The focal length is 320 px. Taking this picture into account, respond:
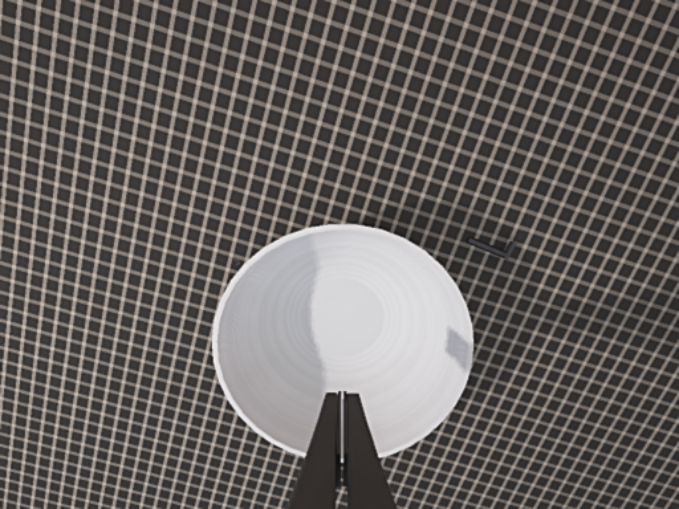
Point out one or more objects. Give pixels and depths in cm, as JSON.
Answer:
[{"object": "hex key", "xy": [492, 248], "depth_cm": 22.5}, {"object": "bowl", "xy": [342, 336], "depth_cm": 24.1}]

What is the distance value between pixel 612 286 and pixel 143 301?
1.136 feet

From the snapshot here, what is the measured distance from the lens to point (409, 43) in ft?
0.662

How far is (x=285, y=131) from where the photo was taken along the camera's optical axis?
0.703 feet

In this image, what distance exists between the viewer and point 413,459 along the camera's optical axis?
269mm

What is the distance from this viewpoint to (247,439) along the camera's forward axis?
0.268 m

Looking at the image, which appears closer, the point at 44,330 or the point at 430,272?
the point at 430,272

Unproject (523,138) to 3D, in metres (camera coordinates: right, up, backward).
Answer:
(0.122, 0.077, -0.213)

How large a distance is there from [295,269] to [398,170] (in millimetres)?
98

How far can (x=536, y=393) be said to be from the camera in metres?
0.254

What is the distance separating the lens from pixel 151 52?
0.673 feet

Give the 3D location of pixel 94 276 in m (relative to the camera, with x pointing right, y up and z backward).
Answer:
(-0.182, -0.016, -0.239)

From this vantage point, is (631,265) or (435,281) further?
(631,265)

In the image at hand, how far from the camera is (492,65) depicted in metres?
0.204

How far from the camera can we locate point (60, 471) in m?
0.278

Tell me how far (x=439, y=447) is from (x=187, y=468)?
21.5 centimetres

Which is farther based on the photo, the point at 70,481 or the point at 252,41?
the point at 70,481

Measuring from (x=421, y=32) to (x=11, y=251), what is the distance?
12.74 inches
